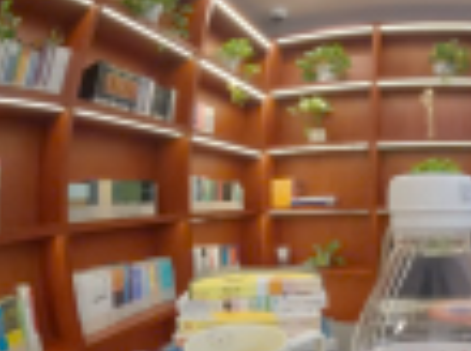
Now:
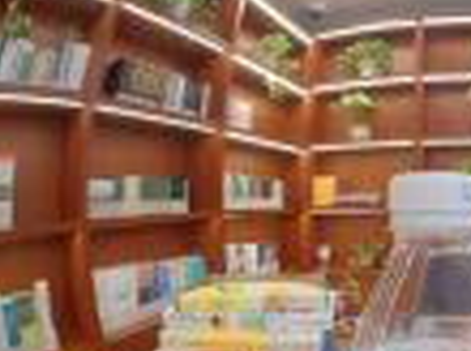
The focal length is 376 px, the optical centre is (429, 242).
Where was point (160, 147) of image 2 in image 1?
[130, 151]
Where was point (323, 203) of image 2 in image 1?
[281, 204]
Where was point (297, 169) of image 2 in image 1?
[256, 171]
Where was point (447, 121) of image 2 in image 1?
[400, 125]
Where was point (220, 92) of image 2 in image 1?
[187, 96]
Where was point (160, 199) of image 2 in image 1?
[131, 202]
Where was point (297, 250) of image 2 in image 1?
[257, 251]
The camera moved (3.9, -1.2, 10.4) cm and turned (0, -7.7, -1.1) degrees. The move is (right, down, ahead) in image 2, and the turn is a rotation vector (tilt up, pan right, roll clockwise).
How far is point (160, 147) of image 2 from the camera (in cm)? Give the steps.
Same point in image 1: (130, 151)
Lens distortion: too large to triangulate
Depth by eye ~ 142.0 cm
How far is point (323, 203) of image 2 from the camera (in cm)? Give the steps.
Same point in image 1: (281, 204)
Lens distortion: too large to triangulate
Depth by eye ~ 243.5 cm
